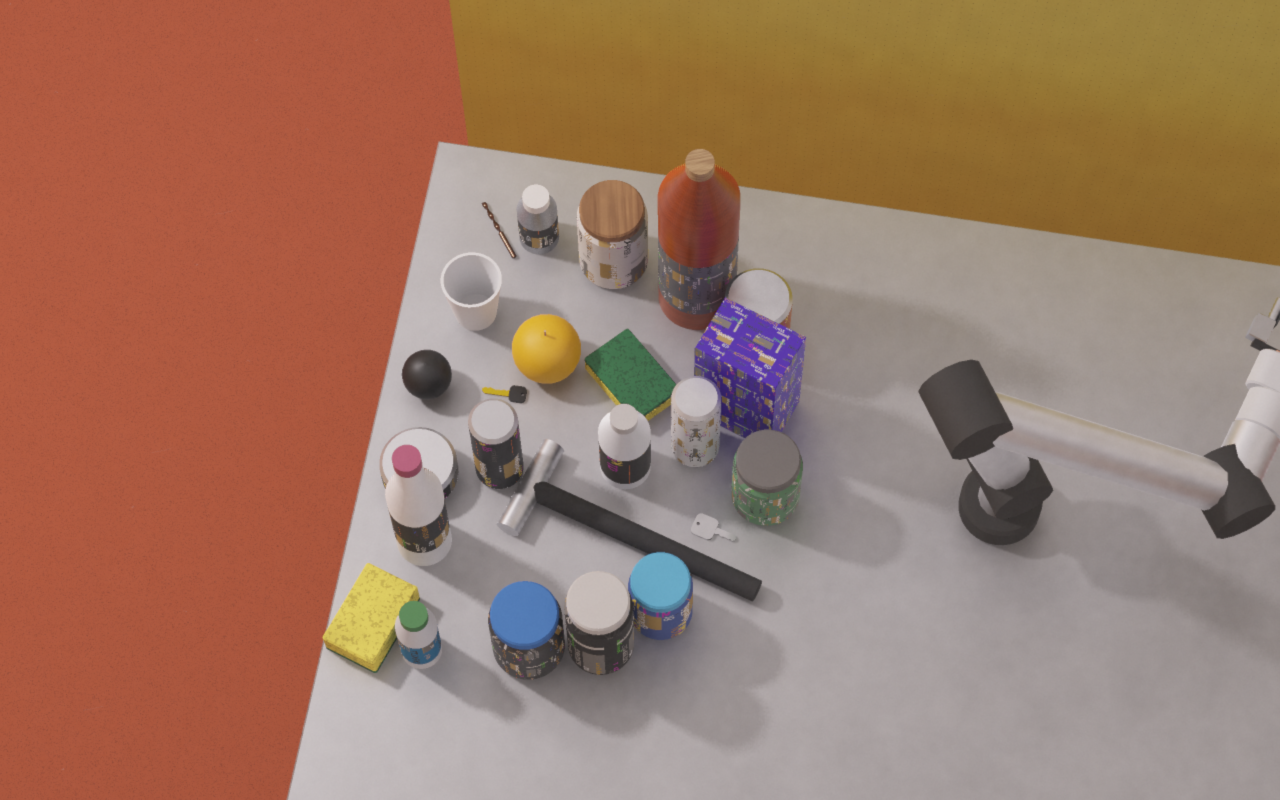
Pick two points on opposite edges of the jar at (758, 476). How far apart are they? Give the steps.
True span ≈ 7.3 cm
Endpoints: (732, 475), (801, 479)
Span in pixels = √((801 − 732)² + (479 − 475)²) = 69 px
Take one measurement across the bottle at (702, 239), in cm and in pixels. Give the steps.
True span ≈ 8.5 cm
Endpoints: (658, 239), (738, 239)
Span in pixels = 738 − 658 = 80 px
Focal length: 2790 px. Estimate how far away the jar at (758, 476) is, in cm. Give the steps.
Distance from the camera = focal length × true span / span in pixels = 2790 × 7.3 / 69 = 295.2 cm
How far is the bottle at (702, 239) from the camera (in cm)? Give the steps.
Distance from the camera = focal length × true span / span in pixels = 2790 × 8.5 / 80 = 296.4 cm
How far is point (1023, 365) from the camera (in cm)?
312.0
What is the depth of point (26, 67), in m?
4.09
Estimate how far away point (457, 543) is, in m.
3.04
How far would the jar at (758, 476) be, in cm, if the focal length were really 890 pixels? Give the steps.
Distance from the camera = focal length × true span / span in pixels = 890 × 7.3 / 69 = 94.2 cm
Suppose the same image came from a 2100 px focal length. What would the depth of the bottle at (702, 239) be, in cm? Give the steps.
Distance from the camera = focal length × true span / span in pixels = 2100 × 8.5 / 80 = 223.1 cm
